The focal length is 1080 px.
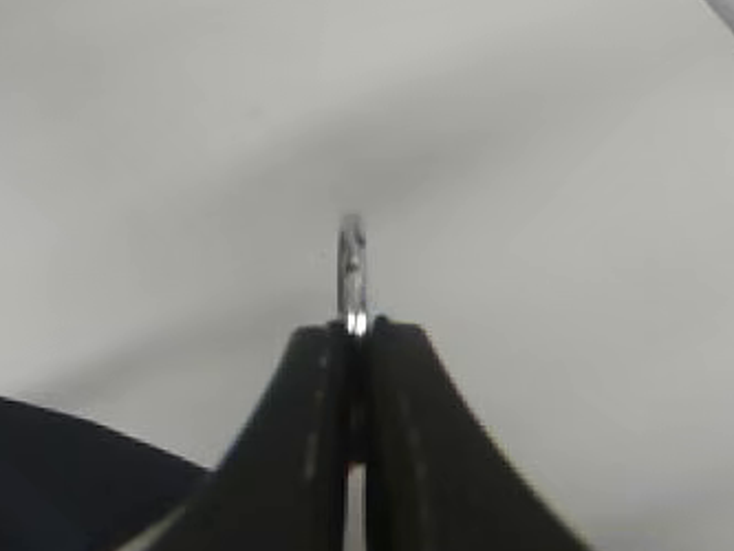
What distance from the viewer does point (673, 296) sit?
371mm

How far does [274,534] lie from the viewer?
0.08 metres

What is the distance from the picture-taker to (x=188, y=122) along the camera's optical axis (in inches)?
16.40

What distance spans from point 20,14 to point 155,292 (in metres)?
0.15

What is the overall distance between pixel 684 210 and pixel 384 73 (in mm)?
127

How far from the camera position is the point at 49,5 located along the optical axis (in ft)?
1.48

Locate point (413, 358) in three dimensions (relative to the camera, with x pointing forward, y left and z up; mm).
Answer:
(108, -5, -8)

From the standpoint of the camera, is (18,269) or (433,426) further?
(18,269)

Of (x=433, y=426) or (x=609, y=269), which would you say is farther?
(x=609, y=269)

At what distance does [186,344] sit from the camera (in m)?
0.37

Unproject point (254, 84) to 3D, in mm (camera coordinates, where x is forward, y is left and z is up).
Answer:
(425, 45, 76)

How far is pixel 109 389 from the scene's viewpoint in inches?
14.27

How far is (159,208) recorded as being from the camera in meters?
0.40

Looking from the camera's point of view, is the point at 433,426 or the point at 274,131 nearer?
the point at 433,426

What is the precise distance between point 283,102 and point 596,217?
0.13m

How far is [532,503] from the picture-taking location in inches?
3.33

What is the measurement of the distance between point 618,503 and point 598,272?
82 mm

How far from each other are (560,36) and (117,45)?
0.18 meters

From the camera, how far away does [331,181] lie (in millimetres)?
400

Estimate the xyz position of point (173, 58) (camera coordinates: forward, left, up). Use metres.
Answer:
(0.435, 0.079, 0.088)

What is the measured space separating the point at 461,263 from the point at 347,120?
0.08 m
